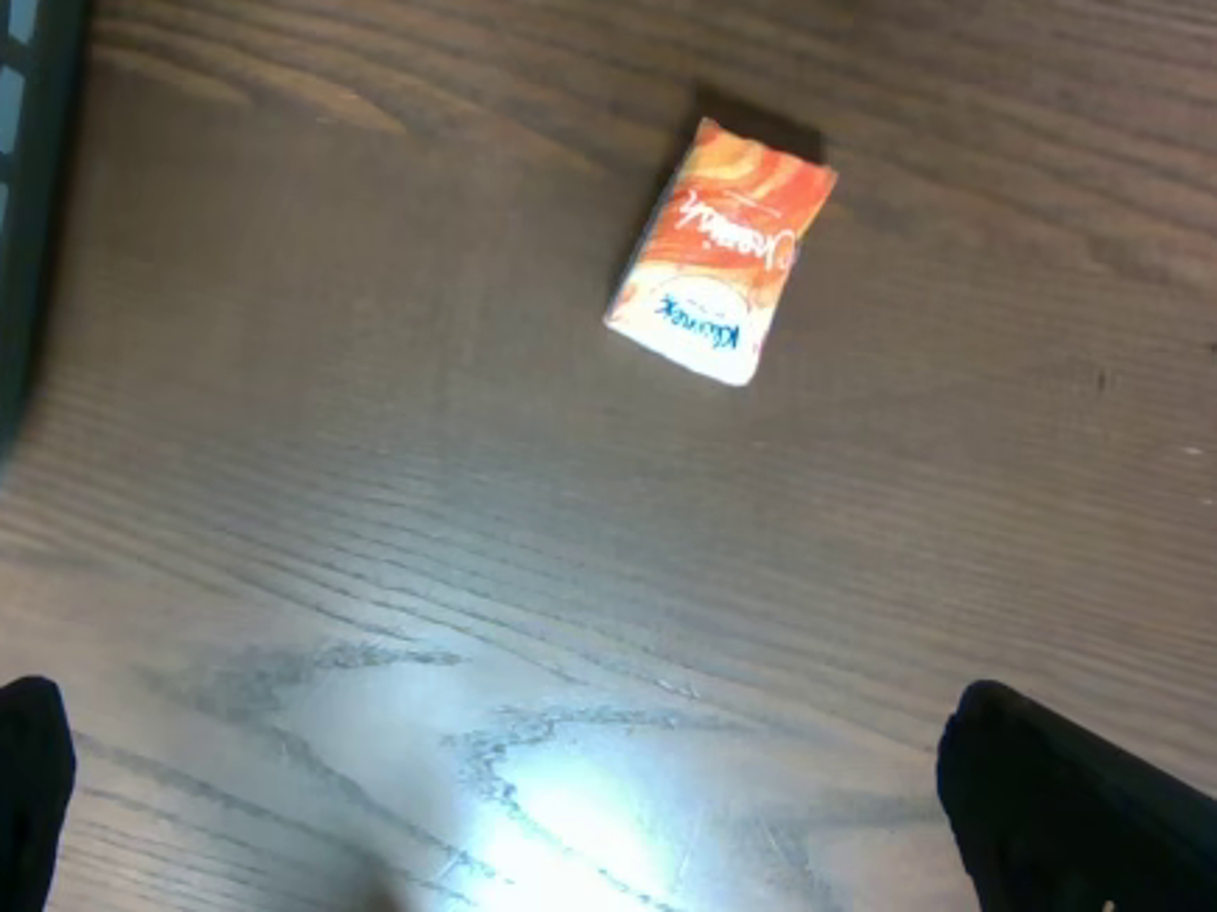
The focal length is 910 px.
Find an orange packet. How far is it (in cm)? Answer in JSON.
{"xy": [720, 250], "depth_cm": 28.5}
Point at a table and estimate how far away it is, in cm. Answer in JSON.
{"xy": [1000, 521], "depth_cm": 31.2}
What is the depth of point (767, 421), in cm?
31.9
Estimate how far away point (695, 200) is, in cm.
28.6
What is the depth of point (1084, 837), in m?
0.073
